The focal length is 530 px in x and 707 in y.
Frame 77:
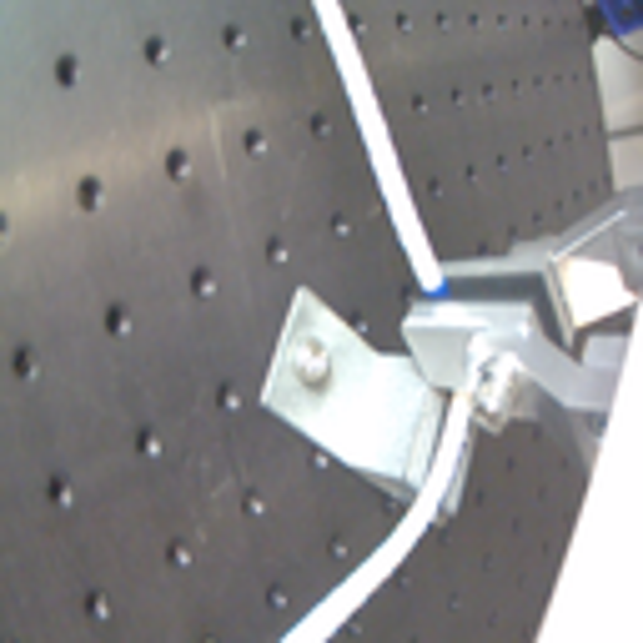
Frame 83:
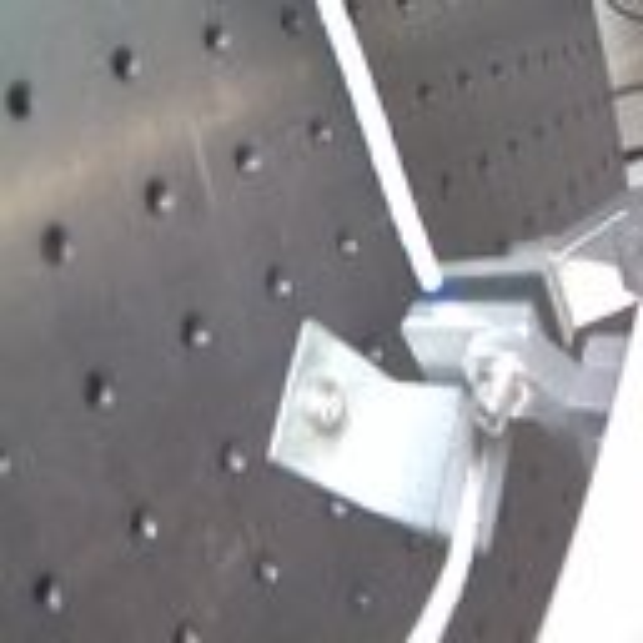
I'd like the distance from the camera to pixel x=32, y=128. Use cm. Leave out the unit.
9.7
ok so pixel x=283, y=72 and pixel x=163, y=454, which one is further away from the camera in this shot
pixel x=283, y=72
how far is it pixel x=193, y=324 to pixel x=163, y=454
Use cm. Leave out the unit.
2.5
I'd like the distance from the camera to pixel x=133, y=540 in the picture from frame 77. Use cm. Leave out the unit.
12.6
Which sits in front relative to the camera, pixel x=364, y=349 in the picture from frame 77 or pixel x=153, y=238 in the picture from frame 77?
pixel x=153, y=238 in the picture from frame 77
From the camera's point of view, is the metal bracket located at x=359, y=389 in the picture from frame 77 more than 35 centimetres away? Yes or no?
No
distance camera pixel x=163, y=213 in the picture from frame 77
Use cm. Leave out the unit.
13.2
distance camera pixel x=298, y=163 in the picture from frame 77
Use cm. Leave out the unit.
15.8
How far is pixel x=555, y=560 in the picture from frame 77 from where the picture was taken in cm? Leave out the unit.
25.5
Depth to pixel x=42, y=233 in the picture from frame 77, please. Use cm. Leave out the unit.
11.4
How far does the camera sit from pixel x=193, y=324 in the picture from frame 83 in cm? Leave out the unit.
12.4
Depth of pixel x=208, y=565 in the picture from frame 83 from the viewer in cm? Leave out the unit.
12.0
